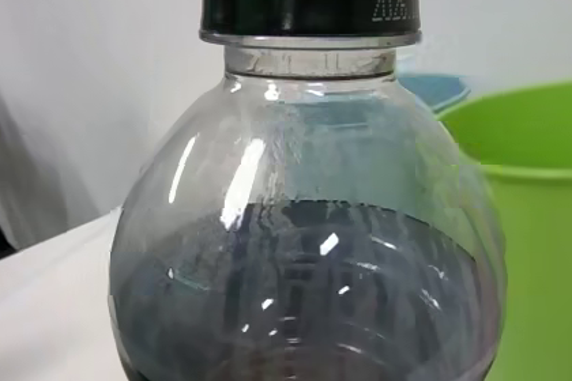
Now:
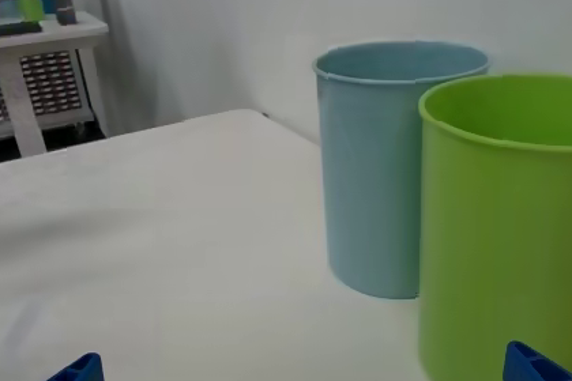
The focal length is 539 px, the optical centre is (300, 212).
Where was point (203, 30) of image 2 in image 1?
[104, 114]
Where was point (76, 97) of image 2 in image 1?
out of view
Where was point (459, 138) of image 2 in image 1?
[510, 180]
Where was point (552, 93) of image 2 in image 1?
[556, 105]
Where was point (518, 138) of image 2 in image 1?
[526, 165]
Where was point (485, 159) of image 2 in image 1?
[556, 203]
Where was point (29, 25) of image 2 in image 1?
out of view
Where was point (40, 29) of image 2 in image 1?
out of view
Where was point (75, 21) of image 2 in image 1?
out of view
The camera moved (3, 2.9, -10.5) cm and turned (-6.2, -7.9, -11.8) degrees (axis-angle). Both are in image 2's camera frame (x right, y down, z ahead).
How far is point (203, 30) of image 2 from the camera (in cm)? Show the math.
In image 1: (104, 114)
Lens distortion: small
Corrected for the turn = (104, 114) rotated by (6.2, 7.9, 11.8) degrees = (209, 27)
Shift in x = 209 - 203 = 6 px, too small to triangulate
Depth ~ 125.2 cm
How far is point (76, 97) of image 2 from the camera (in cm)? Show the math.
In image 1: out of view, so can't triangulate
Depth ~ 312.2 cm
